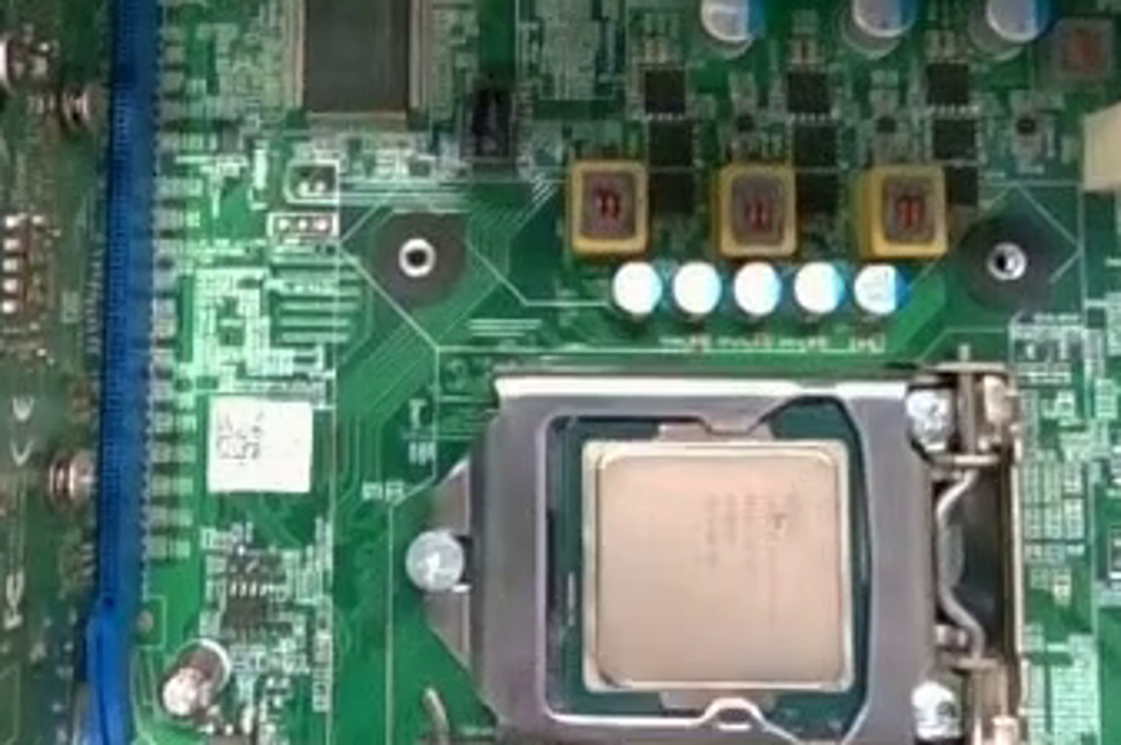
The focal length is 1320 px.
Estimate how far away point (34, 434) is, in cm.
13.5
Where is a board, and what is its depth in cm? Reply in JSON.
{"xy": [1072, 503], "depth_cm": 16.4}
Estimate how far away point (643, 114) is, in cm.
17.0
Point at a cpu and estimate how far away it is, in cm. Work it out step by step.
Pixel: (723, 560)
Opposite edges: (587, 565), (849, 565)
Size in the image = 849 - 587 = 262 px
Physical size ~ 3.2 cm
Depth = focal length * physical size / size in the image = 1320 * 3.2 / 262 = 16.1 cm
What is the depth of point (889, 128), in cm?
16.9
